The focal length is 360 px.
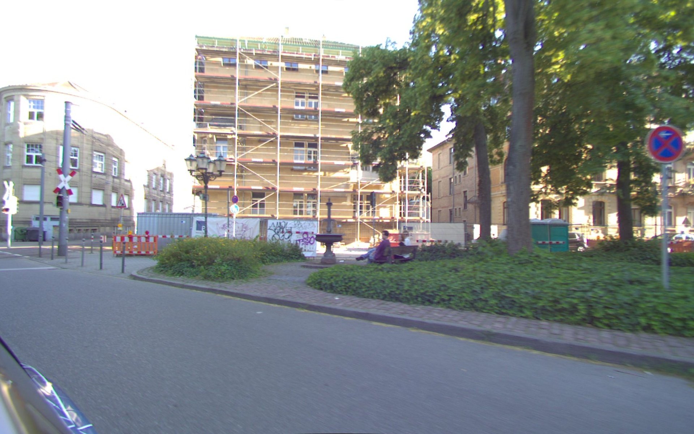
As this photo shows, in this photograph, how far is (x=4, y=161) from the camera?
38.7 metres

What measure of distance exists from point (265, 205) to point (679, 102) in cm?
2917

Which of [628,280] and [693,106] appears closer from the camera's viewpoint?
[628,280]

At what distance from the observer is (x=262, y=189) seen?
26.6 meters

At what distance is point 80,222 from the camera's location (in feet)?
131

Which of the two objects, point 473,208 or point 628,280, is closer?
point 628,280

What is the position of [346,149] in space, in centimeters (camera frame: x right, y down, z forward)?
(37, -525, 2926)

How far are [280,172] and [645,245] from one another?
2241 cm

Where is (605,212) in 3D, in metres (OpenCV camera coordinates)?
(23.89, -0.30, 32.66)

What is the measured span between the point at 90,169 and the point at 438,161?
43538mm

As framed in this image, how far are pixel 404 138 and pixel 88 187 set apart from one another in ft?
137

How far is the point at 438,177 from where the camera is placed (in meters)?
50.9

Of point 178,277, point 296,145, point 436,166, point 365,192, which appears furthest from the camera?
point 436,166

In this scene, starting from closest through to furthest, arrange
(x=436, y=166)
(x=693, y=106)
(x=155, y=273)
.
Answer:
1. (x=693, y=106)
2. (x=155, y=273)
3. (x=436, y=166)

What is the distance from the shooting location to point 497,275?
6.79 m

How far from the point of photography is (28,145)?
3800 cm

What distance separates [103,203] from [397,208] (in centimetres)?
3537

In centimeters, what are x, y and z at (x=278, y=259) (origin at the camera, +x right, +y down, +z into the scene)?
(-246, 167, 1401)

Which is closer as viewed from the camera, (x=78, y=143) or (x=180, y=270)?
(x=180, y=270)

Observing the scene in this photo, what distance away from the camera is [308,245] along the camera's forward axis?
1815 centimetres

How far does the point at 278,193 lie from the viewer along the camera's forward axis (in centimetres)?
2798

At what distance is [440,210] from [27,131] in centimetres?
4897

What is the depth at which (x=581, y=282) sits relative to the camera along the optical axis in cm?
601
